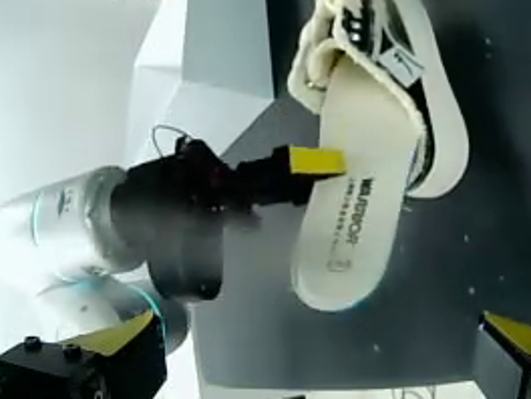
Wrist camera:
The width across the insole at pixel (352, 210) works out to 6.1 centimeters.
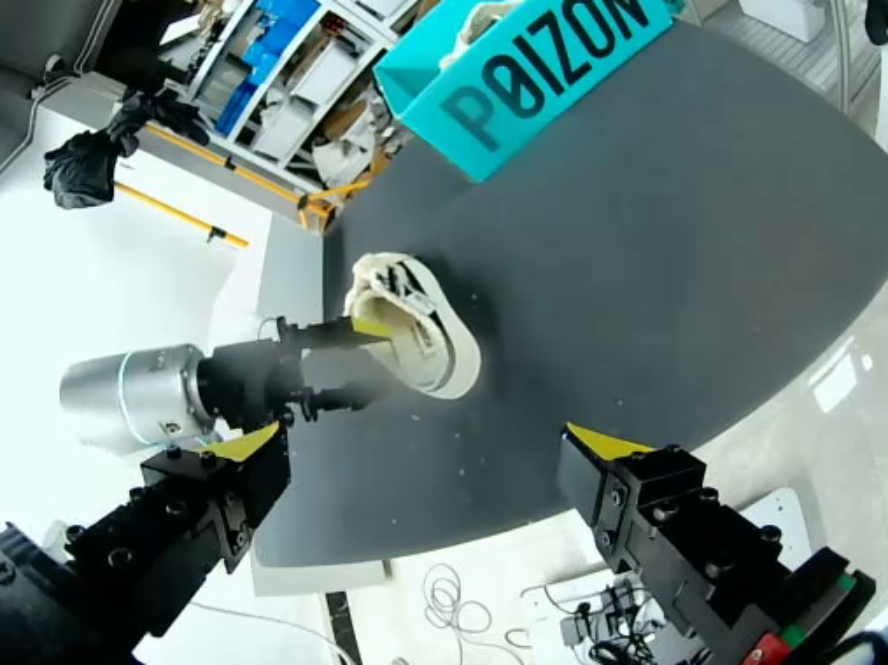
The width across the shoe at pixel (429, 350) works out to 10.1 centimeters.
